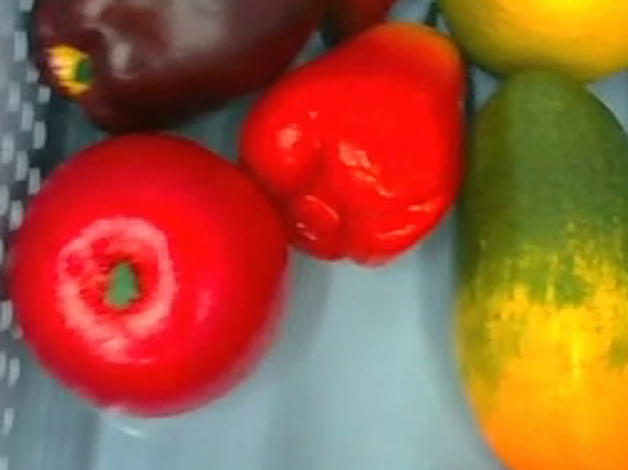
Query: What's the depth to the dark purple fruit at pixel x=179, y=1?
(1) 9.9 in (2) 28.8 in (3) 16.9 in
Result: 1
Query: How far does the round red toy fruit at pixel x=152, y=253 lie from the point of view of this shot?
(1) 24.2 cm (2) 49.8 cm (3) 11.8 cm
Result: 1
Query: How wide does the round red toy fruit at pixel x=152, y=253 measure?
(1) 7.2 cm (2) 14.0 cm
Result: 1
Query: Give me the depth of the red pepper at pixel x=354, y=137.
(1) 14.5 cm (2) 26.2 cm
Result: 2
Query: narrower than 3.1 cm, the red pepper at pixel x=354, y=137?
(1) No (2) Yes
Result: 1
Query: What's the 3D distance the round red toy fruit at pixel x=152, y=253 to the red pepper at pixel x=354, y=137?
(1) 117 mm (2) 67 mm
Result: 2
